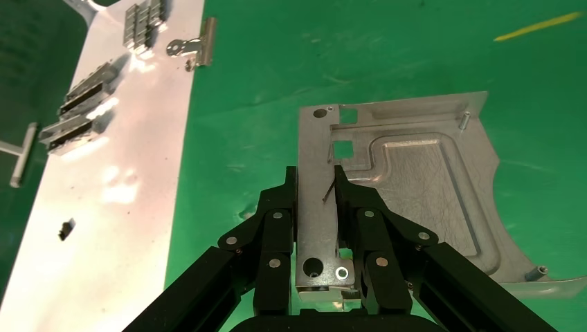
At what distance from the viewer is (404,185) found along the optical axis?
182 mm

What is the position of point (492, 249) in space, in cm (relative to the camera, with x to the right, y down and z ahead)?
(10.0, 4.0, 15.1)

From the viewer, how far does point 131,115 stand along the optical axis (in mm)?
561

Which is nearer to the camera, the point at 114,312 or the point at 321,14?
the point at 321,14

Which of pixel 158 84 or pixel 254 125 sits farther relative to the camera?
pixel 158 84

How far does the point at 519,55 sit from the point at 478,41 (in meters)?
0.03

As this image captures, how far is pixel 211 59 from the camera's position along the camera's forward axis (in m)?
0.35

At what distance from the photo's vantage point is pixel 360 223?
11.3 cm

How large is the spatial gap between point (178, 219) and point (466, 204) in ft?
0.78

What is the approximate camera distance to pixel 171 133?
1.651 ft

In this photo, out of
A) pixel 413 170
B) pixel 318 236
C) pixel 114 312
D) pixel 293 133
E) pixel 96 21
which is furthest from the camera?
pixel 96 21

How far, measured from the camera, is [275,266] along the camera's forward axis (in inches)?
3.78

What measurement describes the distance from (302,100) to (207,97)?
0.376ft

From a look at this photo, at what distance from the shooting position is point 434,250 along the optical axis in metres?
0.10

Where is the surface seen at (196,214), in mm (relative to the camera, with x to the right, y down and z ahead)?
(-91, 42, 278)

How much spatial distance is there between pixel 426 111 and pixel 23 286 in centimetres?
67.8

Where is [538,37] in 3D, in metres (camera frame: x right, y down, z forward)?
(0.186, -0.101, 0.227)

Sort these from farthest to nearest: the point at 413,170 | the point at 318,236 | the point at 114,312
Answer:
the point at 114,312 > the point at 413,170 > the point at 318,236

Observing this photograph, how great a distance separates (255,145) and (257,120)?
2.7 centimetres

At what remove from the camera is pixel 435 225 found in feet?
0.54

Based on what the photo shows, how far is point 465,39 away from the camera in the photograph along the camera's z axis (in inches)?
9.78

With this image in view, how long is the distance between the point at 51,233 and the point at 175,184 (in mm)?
275

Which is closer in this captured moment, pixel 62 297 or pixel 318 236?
pixel 318 236
